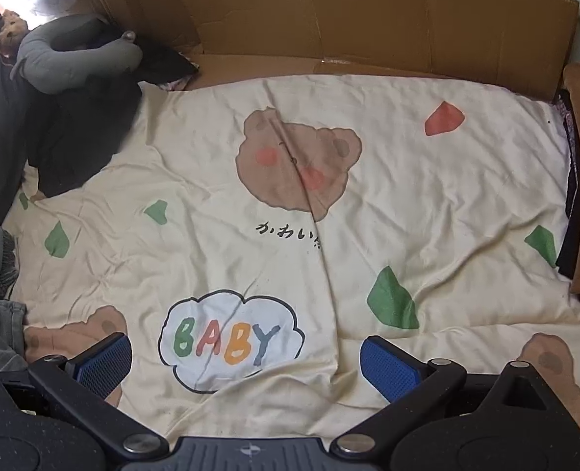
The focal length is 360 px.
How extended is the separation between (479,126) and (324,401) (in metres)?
0.422

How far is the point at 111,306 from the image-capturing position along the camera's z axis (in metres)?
0.450

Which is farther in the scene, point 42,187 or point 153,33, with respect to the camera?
point 153,33

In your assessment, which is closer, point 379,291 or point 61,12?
point 379,291

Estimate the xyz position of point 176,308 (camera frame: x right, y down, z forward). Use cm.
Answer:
(-13.9, 8.9, 42.6)

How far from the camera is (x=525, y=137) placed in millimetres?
430

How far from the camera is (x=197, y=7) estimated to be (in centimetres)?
63.6

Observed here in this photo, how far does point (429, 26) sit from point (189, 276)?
0.524 meters

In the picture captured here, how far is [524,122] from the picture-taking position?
0.438 metres

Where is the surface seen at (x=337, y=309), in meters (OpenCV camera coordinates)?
(0.052, 0.079, 0.384)

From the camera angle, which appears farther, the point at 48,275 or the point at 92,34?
the point at 92,34

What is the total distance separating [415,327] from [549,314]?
16.0 centimetres

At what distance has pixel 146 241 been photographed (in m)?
0.484

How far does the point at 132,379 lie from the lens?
38.8 cm

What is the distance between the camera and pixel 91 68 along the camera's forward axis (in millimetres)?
567

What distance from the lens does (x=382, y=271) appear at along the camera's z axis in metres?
0.392

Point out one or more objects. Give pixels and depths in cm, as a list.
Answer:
- bear-print blanket [403,174]: 45.4 cm

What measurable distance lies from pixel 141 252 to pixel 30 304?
238mm
